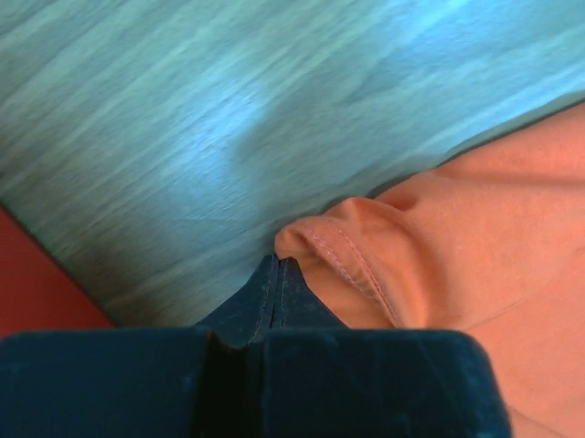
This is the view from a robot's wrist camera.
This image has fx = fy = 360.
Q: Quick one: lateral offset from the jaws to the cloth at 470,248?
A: Estimate: 67 mm to the right.
